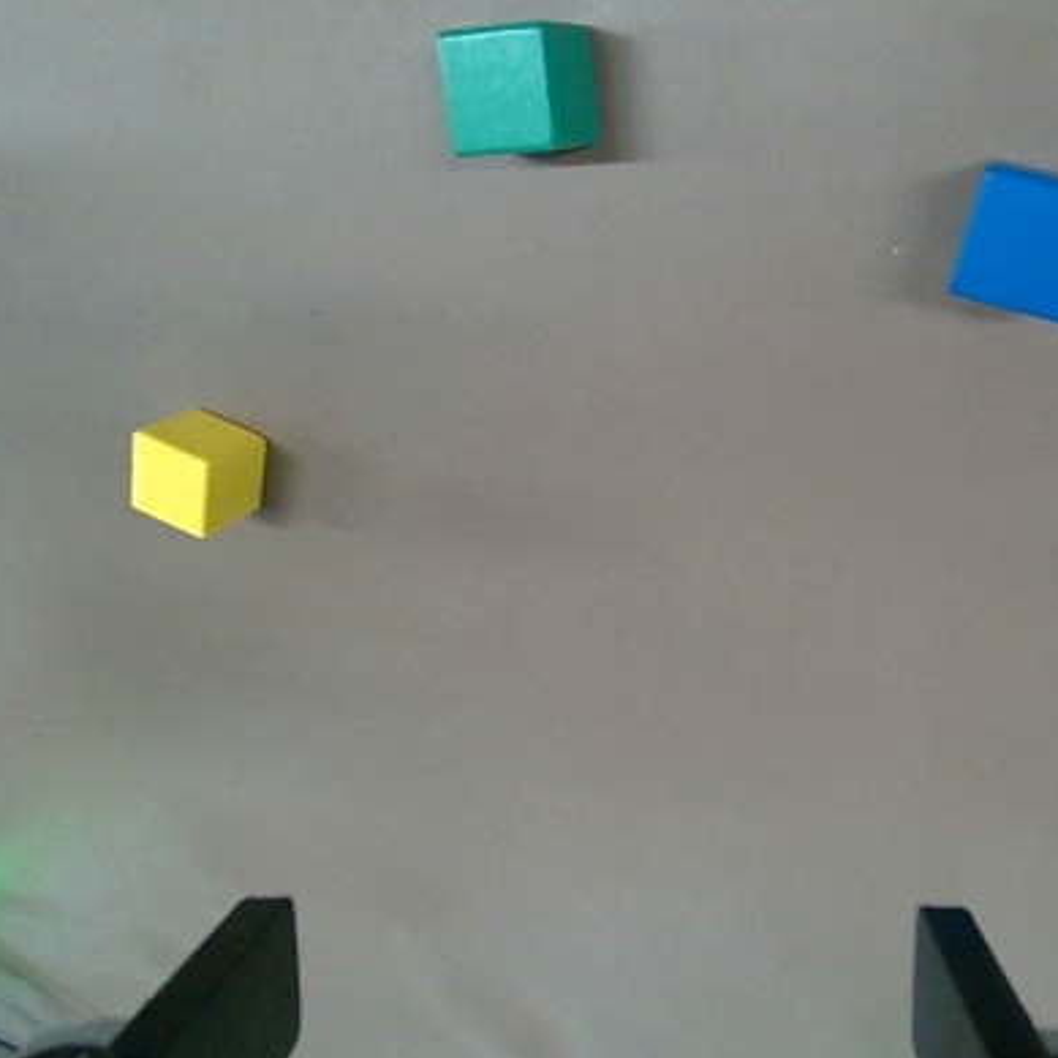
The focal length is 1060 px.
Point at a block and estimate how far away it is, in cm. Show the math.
Position in the image: (520, 80)
Endpoints: (445, 96), (594, 82)
Size in the image = √((594 − 445)² + (96 − 82)²) = 150 px
True size ≈ 6.4 cm
Depth = focal length × true size / size in the image = 1060 × 6.4 / 150 = 45.2 cm
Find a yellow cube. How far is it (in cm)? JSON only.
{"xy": [199, 461], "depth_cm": 56.3}
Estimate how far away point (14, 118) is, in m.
0.57
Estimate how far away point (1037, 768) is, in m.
0.53
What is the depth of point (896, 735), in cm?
54.6
